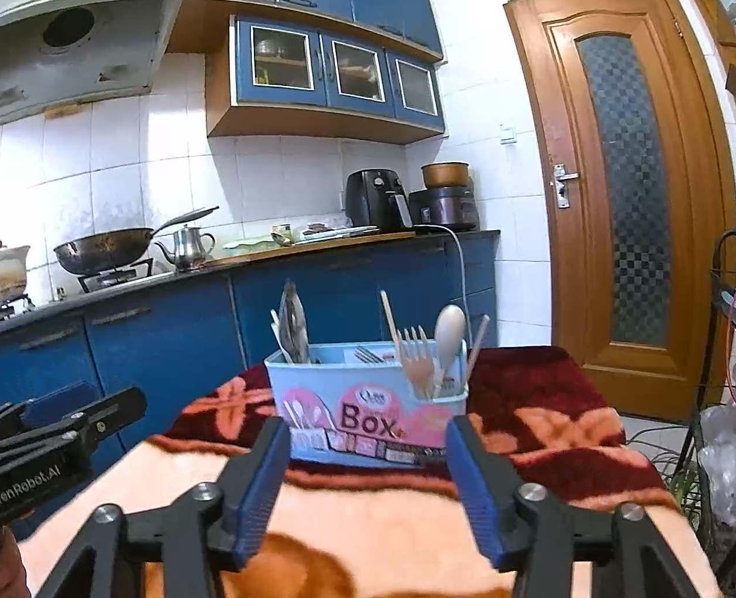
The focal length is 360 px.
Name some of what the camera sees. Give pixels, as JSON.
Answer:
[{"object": "wooden fork", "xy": [413, 356]}]

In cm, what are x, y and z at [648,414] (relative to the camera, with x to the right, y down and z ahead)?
(117.5, 44.4, 108.7)

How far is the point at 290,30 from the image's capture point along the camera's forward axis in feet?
3.49

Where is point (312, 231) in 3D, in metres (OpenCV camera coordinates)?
(-0.196, -0.242, 1.252)

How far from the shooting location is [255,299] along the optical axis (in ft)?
2.89

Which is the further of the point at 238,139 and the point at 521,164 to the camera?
the point at 521,164

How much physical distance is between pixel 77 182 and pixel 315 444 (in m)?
1.26

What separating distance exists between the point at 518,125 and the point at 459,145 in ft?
1.13

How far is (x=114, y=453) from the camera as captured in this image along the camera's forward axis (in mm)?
631

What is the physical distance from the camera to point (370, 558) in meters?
0.20

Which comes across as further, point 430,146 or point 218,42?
point 430,146

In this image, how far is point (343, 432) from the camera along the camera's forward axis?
12.53 inches

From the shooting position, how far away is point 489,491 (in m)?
0.07

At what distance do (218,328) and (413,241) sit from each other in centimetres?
72.8

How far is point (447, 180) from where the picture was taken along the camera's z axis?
1.51m

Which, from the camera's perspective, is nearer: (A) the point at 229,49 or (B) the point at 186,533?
(B) the point at 186,533

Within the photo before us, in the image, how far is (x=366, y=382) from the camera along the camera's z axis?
30.3cm

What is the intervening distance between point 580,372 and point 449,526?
1.113 ft
